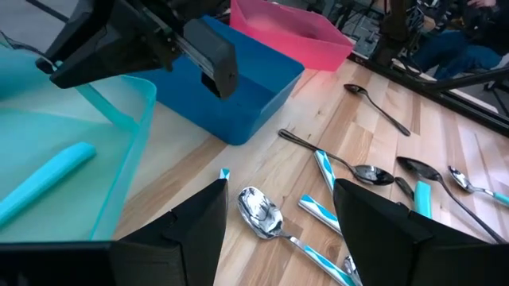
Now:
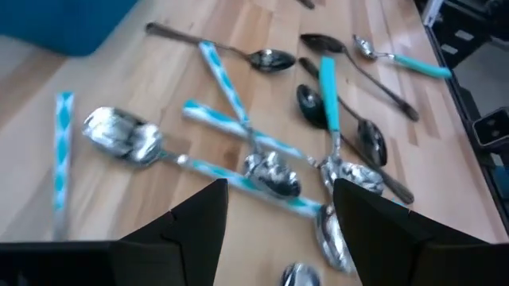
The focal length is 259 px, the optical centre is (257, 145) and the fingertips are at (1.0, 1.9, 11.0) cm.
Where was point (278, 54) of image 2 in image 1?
[379, 171]
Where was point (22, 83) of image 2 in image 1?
[201, 157]
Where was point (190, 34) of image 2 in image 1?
[308, 142]
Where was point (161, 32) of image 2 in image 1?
[288, 138]
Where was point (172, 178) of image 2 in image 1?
[285, 255]
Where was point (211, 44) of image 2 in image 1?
[324, 152]
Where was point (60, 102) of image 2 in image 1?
[222, 175]
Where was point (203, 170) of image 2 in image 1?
[310, 255]
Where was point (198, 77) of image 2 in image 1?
[312, 177]
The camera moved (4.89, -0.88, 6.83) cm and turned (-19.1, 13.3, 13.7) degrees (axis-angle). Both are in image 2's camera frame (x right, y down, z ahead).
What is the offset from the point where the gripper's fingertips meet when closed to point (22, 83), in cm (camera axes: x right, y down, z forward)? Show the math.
In image 1: (201, 157)
Lens distortion: small
Corrected for the turn = (201, 157) rotated by (19.1, -13.3, -13.7) degrees = (124, 89)
Disparity in x = 124 − 22 = 102 px
Pixels from centre = 124 − 257 = -133 px
Depth = (focal length × move right − pixels from centre × move ahead) / disparity = (259 × 4.89 − (-133) × 6.83) / 102 = (1266.51 − (-908.39)) / 102 = 2174.9 / 102 = 21.3 cm
Right of the camera ≈ -19.6 cm
Down from the camera ≈ -5.3 cm
Offset = (right, down, depth) − fingertips = (-19.6, -5.3, 21.3) − (1.0, 1.9, 11.0) = (-20.6, -7.2, 10.3) cm
If I closed now, would that point be between the fingertips? no
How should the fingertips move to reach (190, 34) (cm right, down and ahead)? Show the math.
In image 1: (308, 142)
Lens distortion: small
Corrected for the turn = (308, 142) rotated by (19.1, -13.3, -13.7) degrees = (236, 48)
Disparity in x = 236 − 190 = 46 px
Pixels from centre = 236 − 257 = -21 px
Depth = (focal length × move right − pixels from centre × move ahead) / disparity = (259 × 4.89 − (-21) × 6.83) / 46 = (1266.51 − (-143.43)) / 46 = 1409.94 / 46 = 30.7 cm
Right of the camera ≈ -8.0 cm
Down from the camera ≈ -13.3 cm
Offset = (right, down, depth) − fingertips = (-8.0, -13.3, 30.7) − (1.0, 1.9, 11.0) = (-9.0, -15.2, 19.7) cm
If I closed now, would that point be between the fingertips? no
